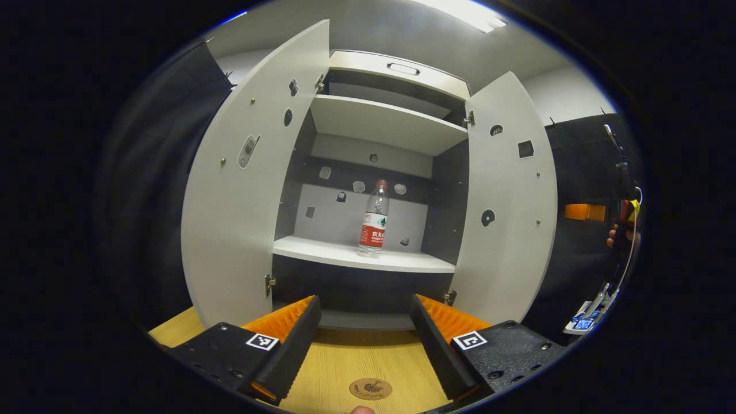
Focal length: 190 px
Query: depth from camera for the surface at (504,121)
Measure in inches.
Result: Roughly 11.6in.
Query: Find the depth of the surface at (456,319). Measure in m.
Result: Roughly 0.092m.
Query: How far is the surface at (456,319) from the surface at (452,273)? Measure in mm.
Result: Roughly 397mm.
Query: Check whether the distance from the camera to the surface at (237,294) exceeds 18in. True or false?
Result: False.
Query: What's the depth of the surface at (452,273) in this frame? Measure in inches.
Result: Roughly 17.0in.
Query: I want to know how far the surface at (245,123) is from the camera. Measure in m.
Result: Roughly 0.170m.
